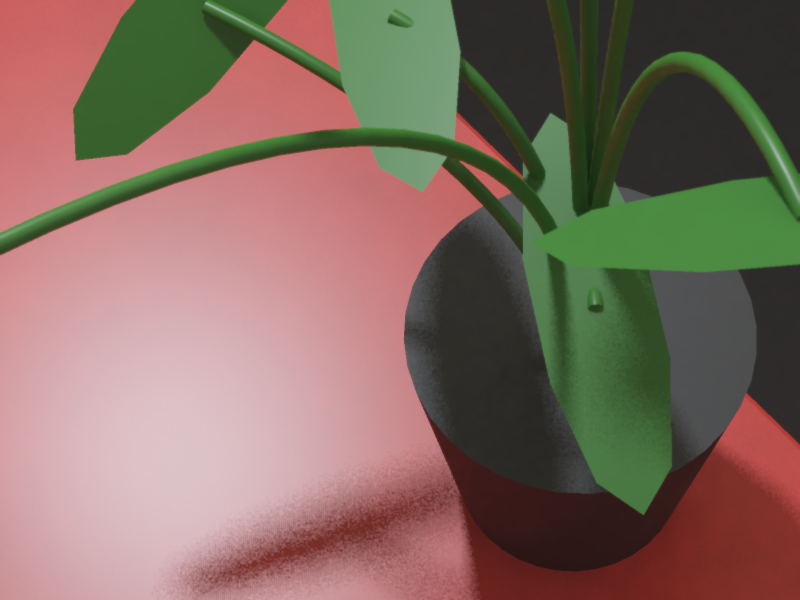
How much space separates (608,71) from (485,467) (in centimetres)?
13.4

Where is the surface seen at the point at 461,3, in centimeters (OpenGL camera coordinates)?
(4.4, 21.3, -194.9)

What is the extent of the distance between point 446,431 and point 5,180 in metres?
0.207

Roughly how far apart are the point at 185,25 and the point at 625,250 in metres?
0.229

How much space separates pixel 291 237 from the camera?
33.02 inches

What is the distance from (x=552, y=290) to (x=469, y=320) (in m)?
0.071

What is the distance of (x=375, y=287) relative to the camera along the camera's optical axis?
0.830 m

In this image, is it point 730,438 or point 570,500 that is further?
point 730,438

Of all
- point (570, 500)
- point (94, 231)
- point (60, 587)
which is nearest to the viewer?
point (570, 500)

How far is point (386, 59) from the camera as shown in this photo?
25.48 inches

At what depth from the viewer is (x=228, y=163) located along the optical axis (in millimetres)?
537

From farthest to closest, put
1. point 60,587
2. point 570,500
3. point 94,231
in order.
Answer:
point 94,231 > point 60,587 > point 570,500

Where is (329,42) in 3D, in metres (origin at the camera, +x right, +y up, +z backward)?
(-0.023, 0.083, -0.873)

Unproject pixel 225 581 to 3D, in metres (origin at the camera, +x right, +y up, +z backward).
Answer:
(-0.050, -0.081, -0.784)

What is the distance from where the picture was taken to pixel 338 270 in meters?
0.833

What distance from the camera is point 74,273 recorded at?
2.737ft

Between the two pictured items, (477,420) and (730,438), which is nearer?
(477,420)

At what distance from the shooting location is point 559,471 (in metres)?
0.705

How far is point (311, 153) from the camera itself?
0.853 m

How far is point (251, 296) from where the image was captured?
0.829 m

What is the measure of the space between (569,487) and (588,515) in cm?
2.3

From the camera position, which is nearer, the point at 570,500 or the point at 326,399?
the point at 570,500

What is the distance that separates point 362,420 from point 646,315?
0.172 metres
